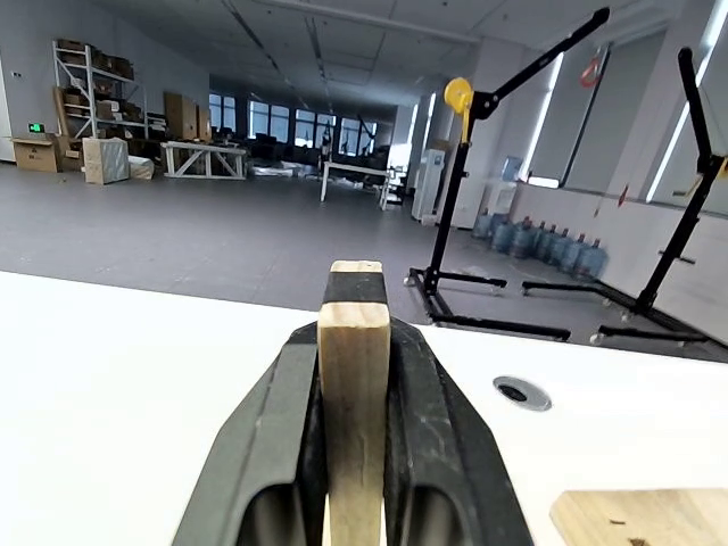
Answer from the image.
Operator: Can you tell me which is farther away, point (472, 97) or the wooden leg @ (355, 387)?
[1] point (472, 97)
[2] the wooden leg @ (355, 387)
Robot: [1] point (472, 97)
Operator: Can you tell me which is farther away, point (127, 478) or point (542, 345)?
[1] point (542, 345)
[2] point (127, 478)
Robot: [1] point (542, 345)
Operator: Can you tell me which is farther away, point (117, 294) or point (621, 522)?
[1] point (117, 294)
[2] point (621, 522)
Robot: [1] point (117, 294)
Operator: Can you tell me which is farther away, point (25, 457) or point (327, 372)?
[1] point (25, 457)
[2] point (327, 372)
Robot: [1] point (25, 457)
